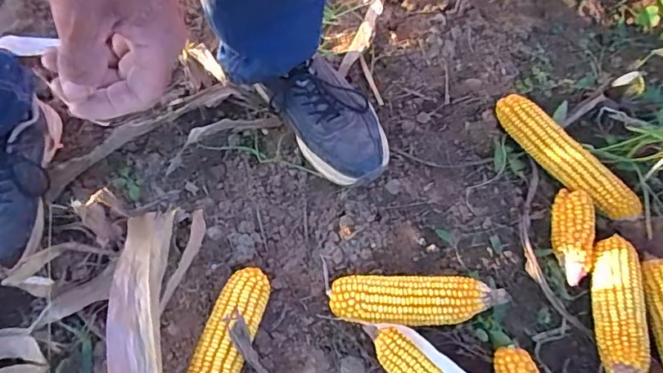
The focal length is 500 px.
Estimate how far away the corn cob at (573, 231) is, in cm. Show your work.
Endpoints: (572, 189), (572, 286)
Physical span ≈ 11.7 cm
Apparent span = 286 − 189 = 97 px
Depth = focal length × physical span / apparent span = 500 × 11.7 / 97 = 60.3 cm
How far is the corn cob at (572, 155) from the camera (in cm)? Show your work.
Endpoints: (498, 99), (632, 219)
Physical span ≈ 23.1 cm
Apparent span = √((632 − 498)² + (219 − 99)²) = 180 px
Depth = focal length × physical span / apparent span = 500 × 23.1 / 180 = 64.2 cm
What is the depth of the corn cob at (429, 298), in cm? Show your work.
Endpoints: (328, 297), (508, 300)
Physical span ≈ 19.9 cm
Apparent span = √((508 − 328)² + (300 − 297)²) = 180 px
Depth = focal length × physical span / apparent span = 500 × 19.9 / 180 = 55.3 cm
